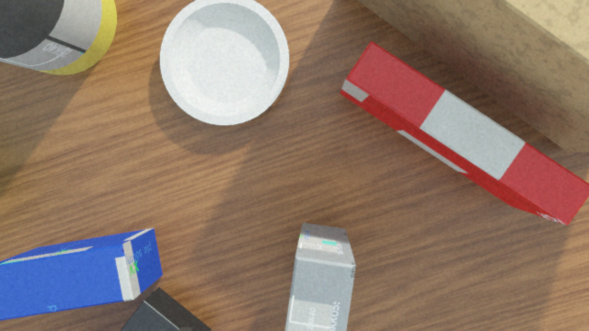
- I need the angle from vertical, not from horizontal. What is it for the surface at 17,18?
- Approx. 0°.
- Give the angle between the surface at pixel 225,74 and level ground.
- Approx. 0°.
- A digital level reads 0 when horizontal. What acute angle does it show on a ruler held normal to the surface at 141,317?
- Approx. 90°.
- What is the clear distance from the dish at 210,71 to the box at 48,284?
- Approx. 5.6 centimetres.
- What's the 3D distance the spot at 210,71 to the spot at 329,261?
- Approx. 10.9 centimetres.
